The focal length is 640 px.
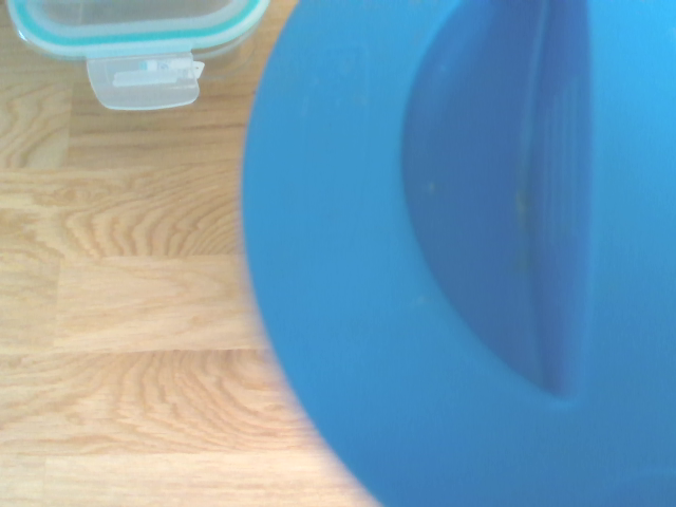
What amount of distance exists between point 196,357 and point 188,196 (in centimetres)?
8.8

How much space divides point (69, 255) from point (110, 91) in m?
0.096

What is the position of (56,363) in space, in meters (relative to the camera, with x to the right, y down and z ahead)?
(-0.146, 0.060, 0.333)

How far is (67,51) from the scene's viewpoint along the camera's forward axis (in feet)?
0.976

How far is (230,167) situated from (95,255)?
0.086m

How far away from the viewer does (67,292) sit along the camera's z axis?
13.44 inches

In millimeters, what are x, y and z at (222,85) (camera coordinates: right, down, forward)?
(-67, -93, 367)

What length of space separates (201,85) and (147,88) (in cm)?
6.5

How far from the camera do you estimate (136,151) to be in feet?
1.176

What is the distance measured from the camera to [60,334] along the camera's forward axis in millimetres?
336

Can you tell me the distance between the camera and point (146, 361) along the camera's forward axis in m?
0.334

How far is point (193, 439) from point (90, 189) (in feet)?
0.480

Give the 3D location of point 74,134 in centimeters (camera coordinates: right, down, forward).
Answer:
(-14.8, -6.3, 36.0)

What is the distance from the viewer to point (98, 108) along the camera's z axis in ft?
1.200

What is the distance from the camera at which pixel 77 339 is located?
1.102 feet

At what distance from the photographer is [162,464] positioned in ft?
1.060

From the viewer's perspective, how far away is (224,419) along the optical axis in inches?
12.91
